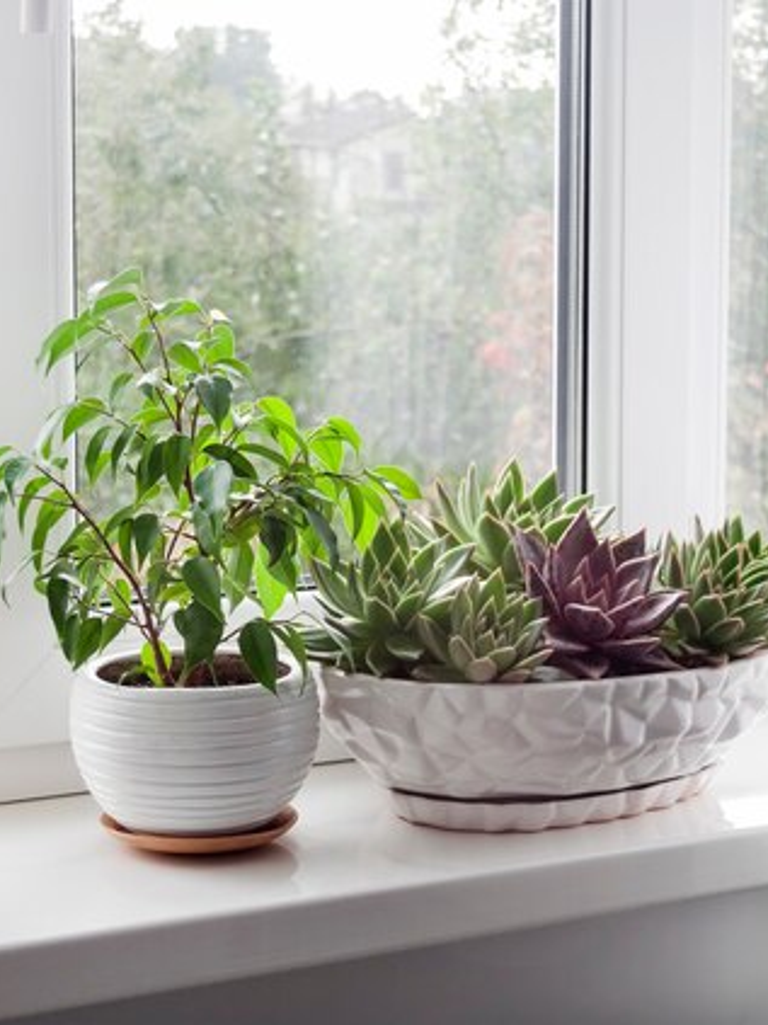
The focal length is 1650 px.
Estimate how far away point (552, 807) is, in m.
1.16
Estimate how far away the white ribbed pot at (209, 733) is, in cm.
106.4
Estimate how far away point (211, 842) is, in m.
1.09
